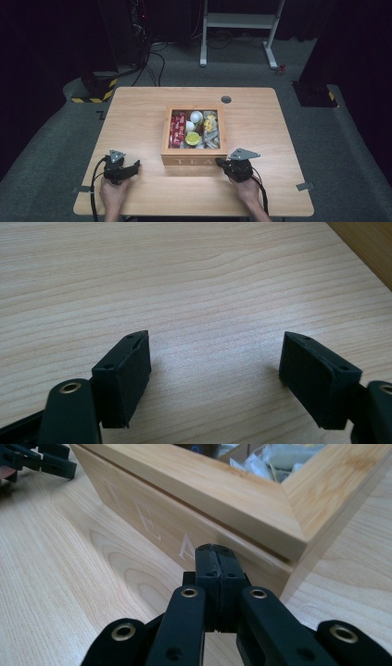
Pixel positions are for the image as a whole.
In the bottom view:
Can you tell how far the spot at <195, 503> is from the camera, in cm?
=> 9.6cm.
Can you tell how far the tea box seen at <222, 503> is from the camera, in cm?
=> 8.2cm.
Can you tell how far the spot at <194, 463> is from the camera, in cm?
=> 10.1cm.
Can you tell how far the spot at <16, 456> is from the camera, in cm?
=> 23.4cm.
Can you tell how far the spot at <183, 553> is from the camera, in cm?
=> 15.0cm.
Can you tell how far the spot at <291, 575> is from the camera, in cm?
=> 7.9cm.
